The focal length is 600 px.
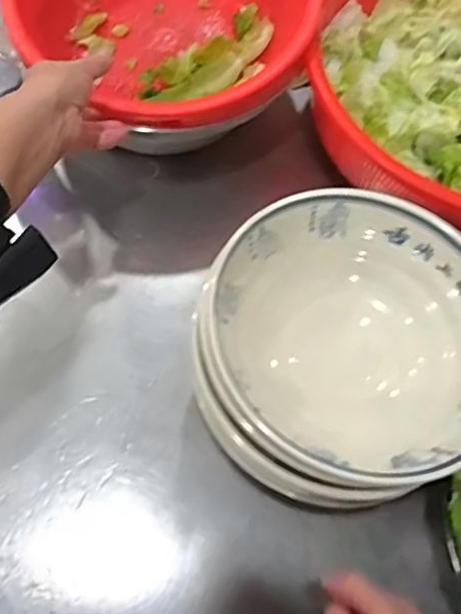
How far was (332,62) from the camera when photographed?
683 mm

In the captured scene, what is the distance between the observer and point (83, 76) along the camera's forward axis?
430 millimetres

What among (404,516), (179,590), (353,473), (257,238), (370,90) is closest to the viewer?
(353,473)

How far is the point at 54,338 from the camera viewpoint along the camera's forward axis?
596mm

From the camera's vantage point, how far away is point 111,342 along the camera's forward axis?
599 mm

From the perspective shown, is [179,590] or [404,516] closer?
[179,590]

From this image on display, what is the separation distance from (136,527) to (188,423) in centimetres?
9.7

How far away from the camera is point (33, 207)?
0.671 metres

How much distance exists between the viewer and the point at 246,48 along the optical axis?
2.102 ft

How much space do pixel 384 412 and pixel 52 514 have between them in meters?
0.293

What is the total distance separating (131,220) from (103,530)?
307 millimetres

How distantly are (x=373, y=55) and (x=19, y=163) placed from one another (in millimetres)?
523

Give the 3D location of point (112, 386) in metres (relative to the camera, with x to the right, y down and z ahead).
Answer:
(-0.114, 0.073, 0.581)

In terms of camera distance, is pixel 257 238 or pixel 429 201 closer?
pixel 257 238

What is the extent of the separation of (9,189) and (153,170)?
1.075 ft

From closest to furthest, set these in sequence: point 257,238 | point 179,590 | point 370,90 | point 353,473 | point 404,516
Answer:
point 353,473 → point 257,238 → point 179,590 → point 404,516 → point 370,90

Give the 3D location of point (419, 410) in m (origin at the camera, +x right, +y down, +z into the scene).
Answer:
(0.137, 0.073, 0.477)

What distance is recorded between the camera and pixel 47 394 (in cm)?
57.2

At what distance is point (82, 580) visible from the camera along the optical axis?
1.717 feet

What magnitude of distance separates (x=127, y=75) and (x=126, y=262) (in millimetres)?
221

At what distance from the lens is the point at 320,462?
42.8 centimetres

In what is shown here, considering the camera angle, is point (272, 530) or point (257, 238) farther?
point (272, 530)

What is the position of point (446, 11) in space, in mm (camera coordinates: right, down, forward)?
(265, -366, 724)
